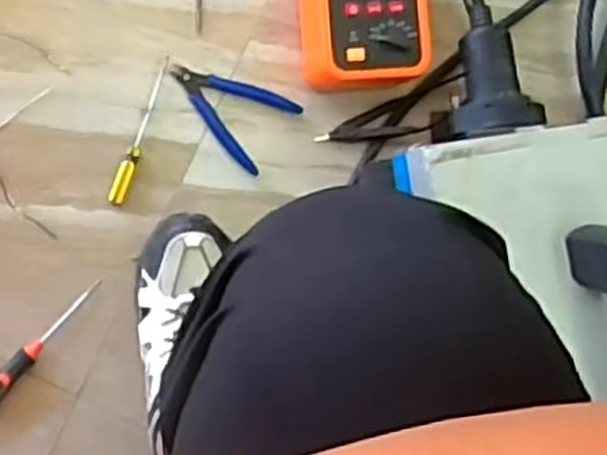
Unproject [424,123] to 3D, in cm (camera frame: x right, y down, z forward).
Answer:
(10.9, -10.2, 86.9)

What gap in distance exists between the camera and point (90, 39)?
2.552 feet

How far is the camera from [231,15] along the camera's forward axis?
0.826 m

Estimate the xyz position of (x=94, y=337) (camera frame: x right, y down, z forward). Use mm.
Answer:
(-191, 99, 764)

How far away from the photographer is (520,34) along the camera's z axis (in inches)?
37.01

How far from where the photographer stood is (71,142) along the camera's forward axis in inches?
30.19

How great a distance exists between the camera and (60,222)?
0.755 meters

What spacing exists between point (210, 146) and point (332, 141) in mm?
116

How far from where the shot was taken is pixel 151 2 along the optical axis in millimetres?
800

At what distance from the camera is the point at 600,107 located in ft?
2.963

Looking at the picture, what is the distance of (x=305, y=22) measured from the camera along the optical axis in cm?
81.2

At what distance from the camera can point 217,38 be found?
0.820 m

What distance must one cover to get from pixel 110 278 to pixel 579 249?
0.382m

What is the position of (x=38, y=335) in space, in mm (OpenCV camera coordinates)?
(-236, 95, 742)

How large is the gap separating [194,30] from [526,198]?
1.084ft
